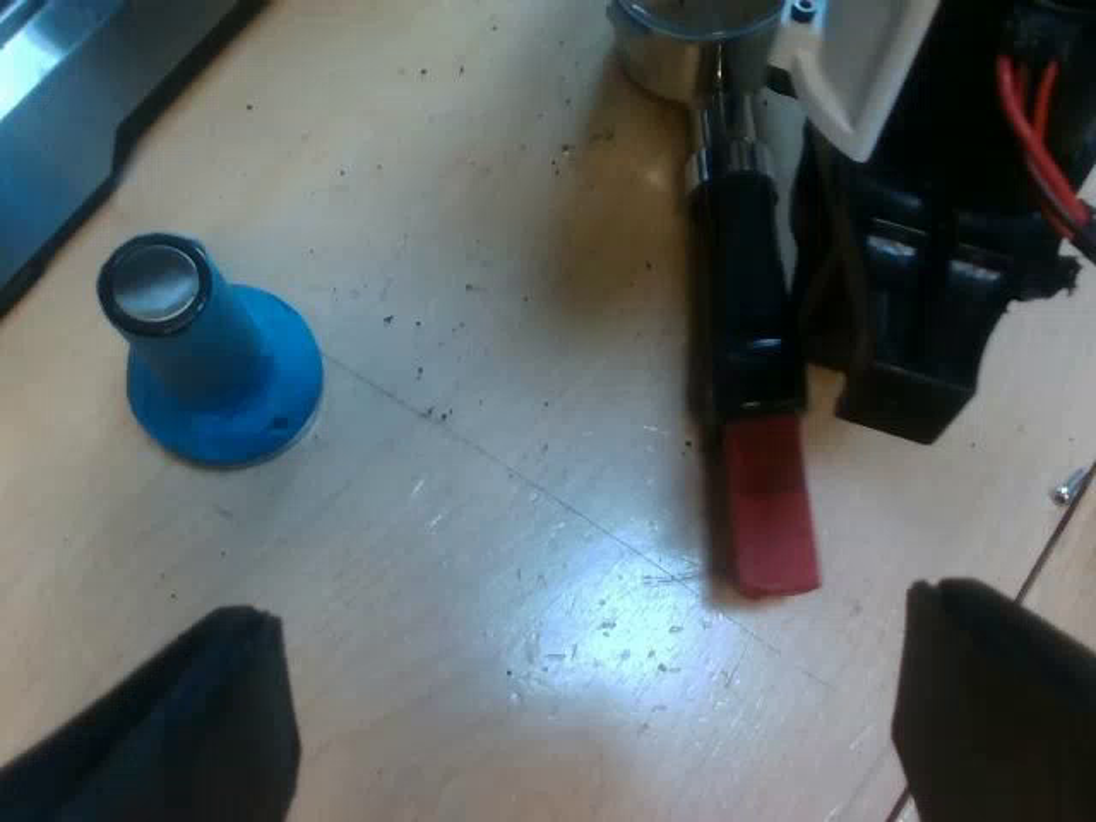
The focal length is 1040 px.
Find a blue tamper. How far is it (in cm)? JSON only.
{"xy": [216, 362], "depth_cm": 24.4}
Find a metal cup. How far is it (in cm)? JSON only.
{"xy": [679, 45], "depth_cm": 29.4}
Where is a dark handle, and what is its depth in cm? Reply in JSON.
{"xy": [747, 259], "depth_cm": 28.4}
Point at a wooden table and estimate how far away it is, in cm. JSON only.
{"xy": [514, 512], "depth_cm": 28.8}
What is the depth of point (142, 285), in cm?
22.4
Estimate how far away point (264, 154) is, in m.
0.308
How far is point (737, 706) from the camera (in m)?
0.281
